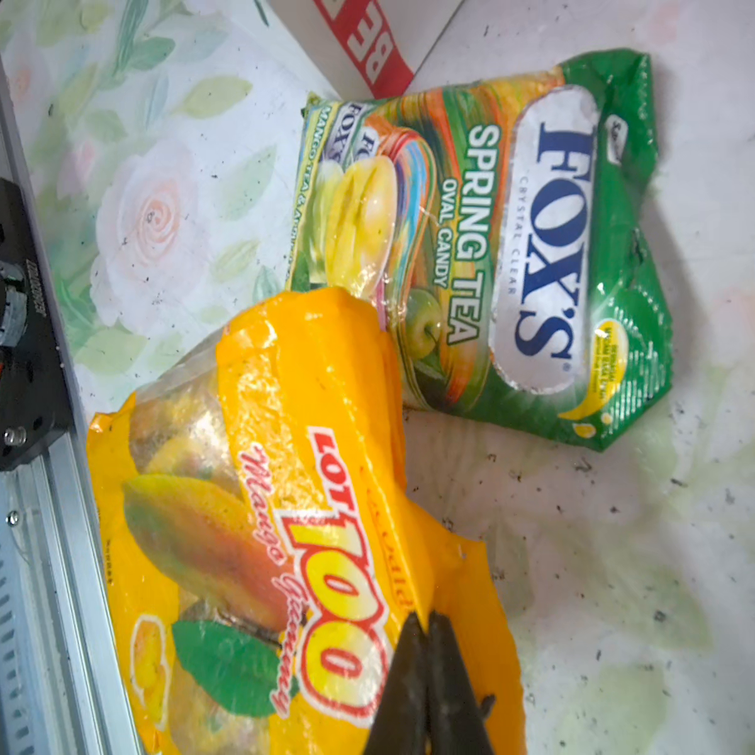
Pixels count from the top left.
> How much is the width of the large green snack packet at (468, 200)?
Approximately 13.9 centimetres.
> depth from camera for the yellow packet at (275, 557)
Approximately 10.9 centimetres.
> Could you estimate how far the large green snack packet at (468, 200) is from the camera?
Approximately 15.2 centimetres.
